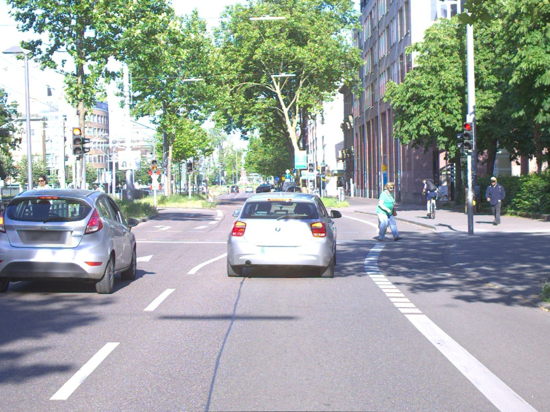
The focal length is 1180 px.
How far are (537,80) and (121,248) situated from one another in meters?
27.1

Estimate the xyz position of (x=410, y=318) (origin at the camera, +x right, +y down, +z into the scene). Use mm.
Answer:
(1584, 1302, 13736)

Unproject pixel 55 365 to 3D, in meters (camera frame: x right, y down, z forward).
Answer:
(-1.86, 1.35, 10.02)

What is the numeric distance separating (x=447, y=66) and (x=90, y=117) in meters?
19.7

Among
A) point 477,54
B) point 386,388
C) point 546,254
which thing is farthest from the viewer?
point 477,54

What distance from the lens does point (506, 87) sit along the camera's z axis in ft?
164

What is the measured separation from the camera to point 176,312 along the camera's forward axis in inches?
562

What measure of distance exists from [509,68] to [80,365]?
41564mm

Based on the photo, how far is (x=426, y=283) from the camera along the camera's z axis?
61.1 feet

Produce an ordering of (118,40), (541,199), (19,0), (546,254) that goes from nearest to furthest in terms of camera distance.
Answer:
(546,254), (19,0), (118,40), (541,199)

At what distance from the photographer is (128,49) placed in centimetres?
3844

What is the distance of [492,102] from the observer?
55014mm

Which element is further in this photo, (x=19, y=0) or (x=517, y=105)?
(x=517, y=105)

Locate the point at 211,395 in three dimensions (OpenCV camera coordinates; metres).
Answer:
(-0.47, 1.40, 8.78)

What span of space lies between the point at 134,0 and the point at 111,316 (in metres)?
24.6

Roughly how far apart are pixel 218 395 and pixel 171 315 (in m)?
5.33

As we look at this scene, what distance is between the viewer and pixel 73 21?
3859cm

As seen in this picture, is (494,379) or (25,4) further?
(25,4)

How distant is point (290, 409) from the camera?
8146mm

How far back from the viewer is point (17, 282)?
16.1m

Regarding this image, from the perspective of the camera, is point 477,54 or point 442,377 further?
point 477,54

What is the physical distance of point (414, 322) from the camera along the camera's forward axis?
1315 centimetres

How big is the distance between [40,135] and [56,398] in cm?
1942
